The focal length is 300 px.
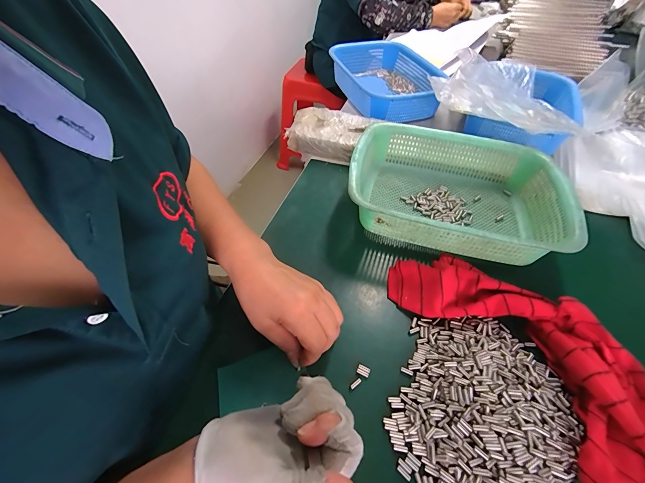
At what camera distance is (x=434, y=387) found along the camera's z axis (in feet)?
1.019

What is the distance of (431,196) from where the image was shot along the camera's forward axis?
50.5 centimetres

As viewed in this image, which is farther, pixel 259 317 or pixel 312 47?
pixel 312 47

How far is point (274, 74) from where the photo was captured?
1.788 meters

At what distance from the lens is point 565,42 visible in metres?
0.849

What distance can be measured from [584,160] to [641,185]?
9.6 cm

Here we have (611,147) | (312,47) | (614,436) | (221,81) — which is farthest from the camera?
(221,81)

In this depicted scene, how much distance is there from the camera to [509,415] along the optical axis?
0.284 metres

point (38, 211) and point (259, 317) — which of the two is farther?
point (259, 317)

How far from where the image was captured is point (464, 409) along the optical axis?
0.954 feet

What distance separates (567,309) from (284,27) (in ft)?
6.628

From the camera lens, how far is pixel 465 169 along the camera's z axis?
51.9 cm

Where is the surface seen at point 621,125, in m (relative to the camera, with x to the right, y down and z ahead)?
(0.628, -0.243, 0.634)

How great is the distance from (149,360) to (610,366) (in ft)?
1.426

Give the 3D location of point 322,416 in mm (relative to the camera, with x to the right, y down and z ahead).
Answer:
(0, 125, 217)

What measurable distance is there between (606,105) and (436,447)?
0.819 metres

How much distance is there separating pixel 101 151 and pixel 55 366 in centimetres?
12.2

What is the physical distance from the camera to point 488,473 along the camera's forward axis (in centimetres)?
26.0

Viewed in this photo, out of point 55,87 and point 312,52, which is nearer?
point 55,87

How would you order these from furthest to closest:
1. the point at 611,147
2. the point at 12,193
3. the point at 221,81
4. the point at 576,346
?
the point at 221,81, the point at 611,147, the point at 576,346, the point at 12,193

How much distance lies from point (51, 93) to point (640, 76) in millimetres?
1024

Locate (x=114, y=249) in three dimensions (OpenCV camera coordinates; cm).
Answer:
(-12.0, 0.4, 17.4)

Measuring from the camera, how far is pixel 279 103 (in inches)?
71.68
